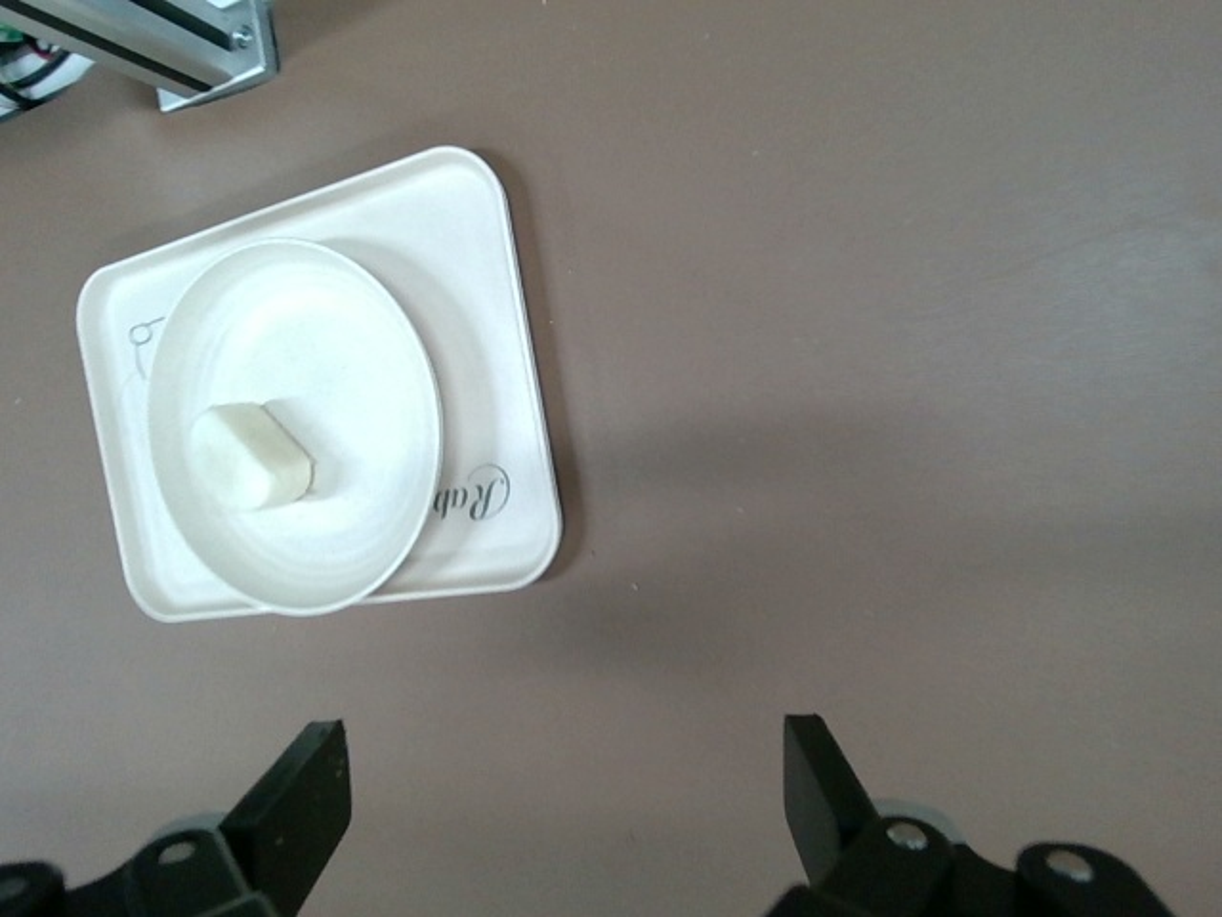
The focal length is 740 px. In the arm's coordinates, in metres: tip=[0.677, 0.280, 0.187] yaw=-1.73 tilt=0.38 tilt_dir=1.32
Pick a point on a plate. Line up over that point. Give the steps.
Plate: pixel (365, 354)
Where the gripper would land: (741, 557)
Error right in the picture ≈ -0.204 m
Error up in the picture ≈ 0.099 m
Picture right, in the arm's axes = (cos(yaw), sin(yaw)) = (cos(-1.73), sin(-1.73)) = (-0.159, -0.987)
Picture up, in the arm's axes = (-sin(yaw), cos(yaw)) = (0.987, -0.159)
Move = error right × picture right + error up × picture up = -0.204 × (-0.159, -0.987) + 0.099 × (0.987, -0.159) = (0.130, 0.186) m
New position = tip + move = (0.677, 0.280) + (0.130, 0.186) = (0.807, 0.466) m
Distance to move = √(0.130² + 0.186²) = 0.227 m
Lined up before moving (within 0.02 m)? 0.227 ≥ 0.02, so no
